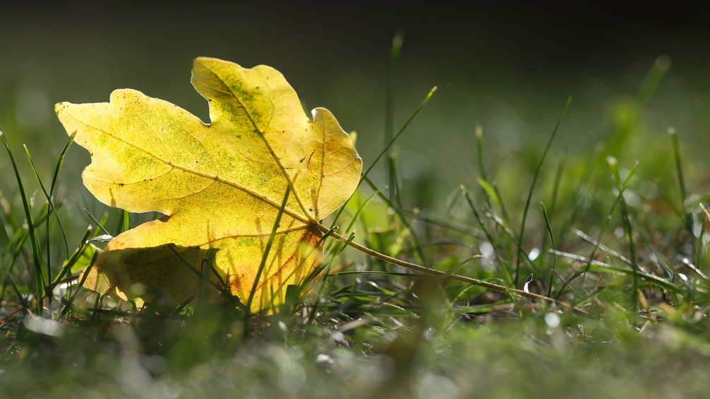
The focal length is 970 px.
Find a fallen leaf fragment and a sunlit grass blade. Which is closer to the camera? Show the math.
Fallen leaf fragment: at (213, 185), depth ≈ 23.4 cm
Sunlit grass blade: at (388, 147), depth ≈ 26.2 cm
Compare the depths: 23.4 < 26.2
Closer: fallen leaf fragment
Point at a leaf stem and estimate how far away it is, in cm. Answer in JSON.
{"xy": [441, 272], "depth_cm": 24.2}
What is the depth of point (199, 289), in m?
0.229
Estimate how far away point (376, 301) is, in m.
0.242
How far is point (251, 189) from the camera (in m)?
0.235
